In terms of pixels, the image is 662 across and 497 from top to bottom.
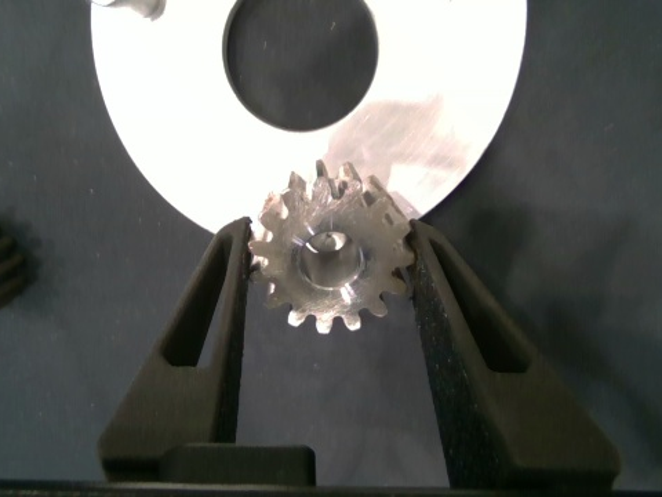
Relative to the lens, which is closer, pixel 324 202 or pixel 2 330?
pixel 324 202

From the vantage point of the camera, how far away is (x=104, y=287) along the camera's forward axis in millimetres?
176

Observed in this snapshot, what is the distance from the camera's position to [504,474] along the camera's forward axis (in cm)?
6.6

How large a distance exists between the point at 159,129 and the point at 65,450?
0.165 m

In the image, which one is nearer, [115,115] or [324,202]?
[324,202]

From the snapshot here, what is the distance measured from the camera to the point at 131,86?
5.72 inches

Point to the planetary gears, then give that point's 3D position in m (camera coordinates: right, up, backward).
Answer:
[330,262], at (0.000, -0.004, -0.116)

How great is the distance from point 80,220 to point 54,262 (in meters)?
0.023

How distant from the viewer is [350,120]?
0.151m

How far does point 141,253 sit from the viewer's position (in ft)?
0.561

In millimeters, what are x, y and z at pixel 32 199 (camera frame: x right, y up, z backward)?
(-116, 19, -163)

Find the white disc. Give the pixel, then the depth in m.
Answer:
[166, 124], 0.149 m

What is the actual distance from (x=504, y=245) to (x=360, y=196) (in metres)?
0.086

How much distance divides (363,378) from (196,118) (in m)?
0.124

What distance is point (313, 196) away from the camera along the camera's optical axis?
0.107m

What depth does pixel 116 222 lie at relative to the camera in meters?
0.167

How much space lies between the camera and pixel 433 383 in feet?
0.326

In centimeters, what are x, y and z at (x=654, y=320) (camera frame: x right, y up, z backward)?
(12.4, -2.8, -18.3)

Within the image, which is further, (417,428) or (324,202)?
(417,428)
